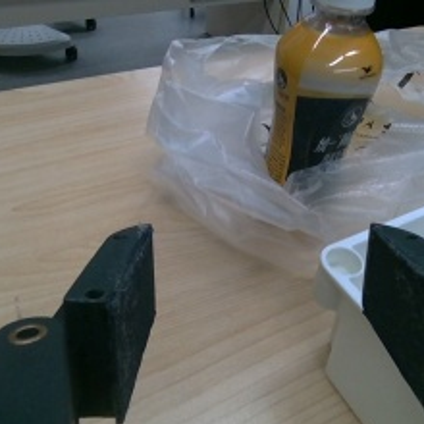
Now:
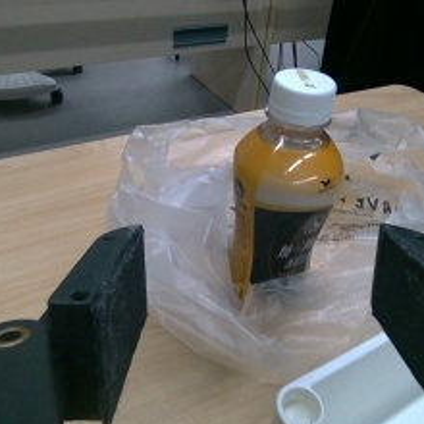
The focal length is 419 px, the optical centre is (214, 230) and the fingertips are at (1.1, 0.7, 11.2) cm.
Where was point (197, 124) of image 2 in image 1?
[232, 41]
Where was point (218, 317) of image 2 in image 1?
[263, 188]
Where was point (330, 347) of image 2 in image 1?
[369, 217]
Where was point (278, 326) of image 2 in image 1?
[321, 197]
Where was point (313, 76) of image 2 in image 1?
out of view
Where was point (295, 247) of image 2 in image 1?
[332, 141]
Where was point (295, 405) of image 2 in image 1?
[338, 265]
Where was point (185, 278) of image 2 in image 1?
[231, 157]
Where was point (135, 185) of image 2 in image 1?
[180, 84]
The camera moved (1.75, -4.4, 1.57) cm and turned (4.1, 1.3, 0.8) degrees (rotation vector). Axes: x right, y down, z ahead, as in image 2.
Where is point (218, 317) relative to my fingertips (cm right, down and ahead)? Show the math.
Match in image 1: (263, 188)
Lens distortion: small
Without the rotation = (263, 188) rotated by (-4.1, -1.3, -0.8) degrees = (253, 218)
Parallax in y = 218 − 317 = -99 px
Pixels from centre = 218 − 230 = -12 px
Depth = (focal length × move down − pixels from centre × move ahead) / parallax = (419 × (-4.4) − (-12) × 1.57) / (-99) = (-1843.6 − (-18.84)) / (-99) = -1824.76 / (-99) = 18.4 cm
Right of the camera = (x − centre x) × depth / focal length = (218 − 214) × 18.4 / 419 = 0.2 cm
Down from the camera = (y − centre y) × depth / focal length = (317 − 230) × 18.4 / 419 = 3.8 cm
From the fingertips = (right, down, depth) − fingertips = (0.2, 3.8, 18.4) − (1.1, 0.7, 11.2) = (-0.9, 3.1, 7.2) cm
Between the fingers? no
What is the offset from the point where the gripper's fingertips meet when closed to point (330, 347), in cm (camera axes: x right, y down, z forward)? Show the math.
Match in image 1: (369, 217)
Lens distortion: small
Without the rotation = (369, 217) rotated by (-4.1, -1.3, -0.8) degrees = (358, 245)
Parallax in y = 245 − 347 = -102 px
Pixels from centre = 245 − 230 = 15 px
Depth = (focal length × move down − pixels from centre × move ahead) / parallax = (419 × (-4.4) − 15 × 1.57) / (-102) = (-1843.6 − 23.55) / (-102) = -1867.15 / (-102) = 18.3 cm
Right of the camera = (x − centre x) × depth / focal length = (330 − 214) × 18.3 / 419 = 5.1 cm
Down from the camera = (y − centre y) × depth / focal length = (347 − 230) × 18.3 / 419 = 5.1 cm
From the fingertips = (right, down, depth) − fingertips = (5.1, 5.1, 18.3) − (1.1, 0.7, 11.2) = (4.0, 4.4, 7.1) cm
Between the fingers? no
